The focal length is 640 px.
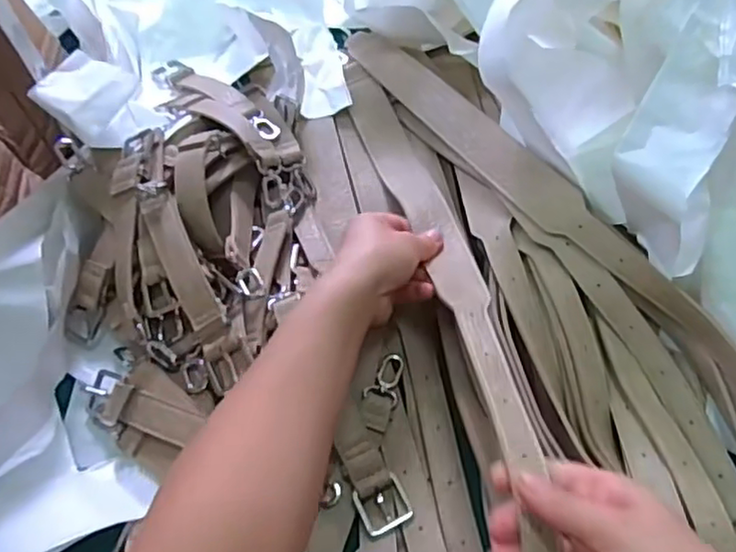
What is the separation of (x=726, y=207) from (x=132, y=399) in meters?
0.43

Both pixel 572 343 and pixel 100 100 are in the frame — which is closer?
pixel 572 343

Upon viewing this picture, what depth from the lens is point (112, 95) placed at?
21.49 inches

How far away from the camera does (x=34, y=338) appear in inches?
19.27

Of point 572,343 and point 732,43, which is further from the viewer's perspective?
point 572,343

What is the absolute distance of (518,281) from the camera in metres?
0.48

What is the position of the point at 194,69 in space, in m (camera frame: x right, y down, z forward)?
(-0.179, -0.218, 0.704)

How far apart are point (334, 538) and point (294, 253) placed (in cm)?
22.4

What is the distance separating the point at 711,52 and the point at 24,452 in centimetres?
53.3

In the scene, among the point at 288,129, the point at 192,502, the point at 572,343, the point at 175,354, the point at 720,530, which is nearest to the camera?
the point at 192,502

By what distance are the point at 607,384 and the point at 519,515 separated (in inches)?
6.67

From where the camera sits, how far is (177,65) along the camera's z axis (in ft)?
2.32

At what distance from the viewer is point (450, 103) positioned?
0.59 metres

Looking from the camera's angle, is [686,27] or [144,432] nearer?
[686,27]

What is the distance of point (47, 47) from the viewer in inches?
27.39

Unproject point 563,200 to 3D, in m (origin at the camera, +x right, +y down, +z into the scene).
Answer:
(0.152, -0.058, 0.478)

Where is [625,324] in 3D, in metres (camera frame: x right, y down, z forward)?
(0.195, 0.037, 0.464)

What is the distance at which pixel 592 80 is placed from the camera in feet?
1.71

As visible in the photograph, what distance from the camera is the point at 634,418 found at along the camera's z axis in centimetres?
43.0

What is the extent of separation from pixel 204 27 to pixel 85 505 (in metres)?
0.51

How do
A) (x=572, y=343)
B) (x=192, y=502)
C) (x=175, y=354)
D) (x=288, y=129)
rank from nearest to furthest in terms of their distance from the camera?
(x=192, y=502)
(x=572, y=343)
(x=175, y=354)
(x=288, y=129)

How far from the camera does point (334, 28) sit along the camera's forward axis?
2.355 feet

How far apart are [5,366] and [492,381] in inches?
13.37
